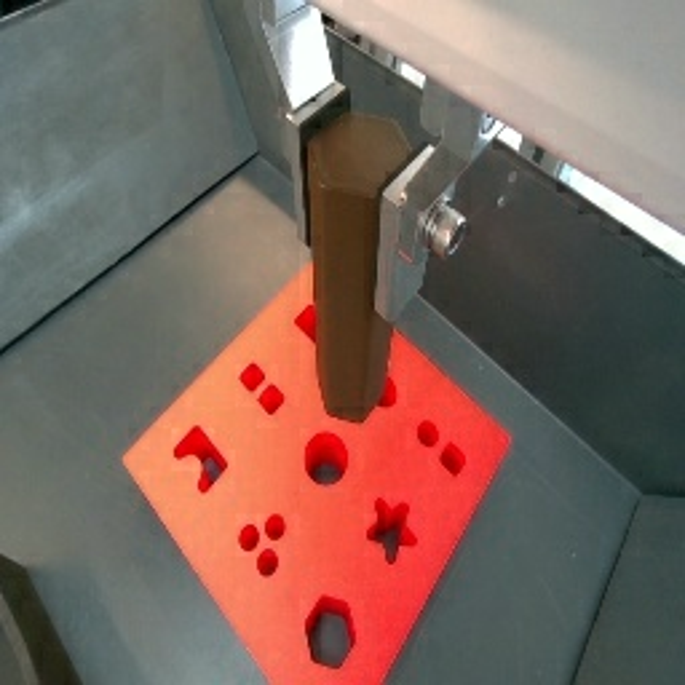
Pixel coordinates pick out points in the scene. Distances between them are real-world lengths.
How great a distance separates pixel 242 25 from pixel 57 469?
405mm

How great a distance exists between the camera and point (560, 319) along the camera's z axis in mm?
356

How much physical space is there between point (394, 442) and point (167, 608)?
21.0cm

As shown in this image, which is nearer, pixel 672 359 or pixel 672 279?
pixel 672 279

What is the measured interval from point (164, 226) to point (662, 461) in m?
0.549

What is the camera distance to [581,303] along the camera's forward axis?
333 mm

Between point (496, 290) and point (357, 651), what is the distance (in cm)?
26.2

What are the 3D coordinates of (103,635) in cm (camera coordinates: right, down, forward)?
(-18.2, 17.3, 32.4)

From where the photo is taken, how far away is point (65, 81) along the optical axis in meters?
0.453

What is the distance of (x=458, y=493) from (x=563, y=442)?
14.8 centimetres

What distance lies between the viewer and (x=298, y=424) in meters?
0.354

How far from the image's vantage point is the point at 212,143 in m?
0.542

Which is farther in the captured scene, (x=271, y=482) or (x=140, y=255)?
(x=140, y=255)

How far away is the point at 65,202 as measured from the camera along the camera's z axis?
1.494ft

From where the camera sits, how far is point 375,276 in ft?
0.471

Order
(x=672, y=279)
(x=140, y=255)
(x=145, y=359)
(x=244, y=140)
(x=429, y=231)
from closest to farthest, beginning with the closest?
1. (x=429, y=231)
2. (x=672, y=279)
3. (x=145, y=359)
4. (x=140, y=255)
5. (x=244, y=140)

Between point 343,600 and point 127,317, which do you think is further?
point 127,317

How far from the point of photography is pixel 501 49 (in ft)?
0.217

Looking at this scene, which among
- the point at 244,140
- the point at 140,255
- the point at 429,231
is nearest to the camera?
the point at 429,231

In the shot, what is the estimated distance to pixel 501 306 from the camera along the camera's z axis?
0.396 m

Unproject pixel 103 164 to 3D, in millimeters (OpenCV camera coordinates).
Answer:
(-266, -153, 475)

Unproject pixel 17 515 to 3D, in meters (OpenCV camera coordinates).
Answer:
(-0.277, 0.113, 0.361)

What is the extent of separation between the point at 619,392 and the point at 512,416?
95 millimetres
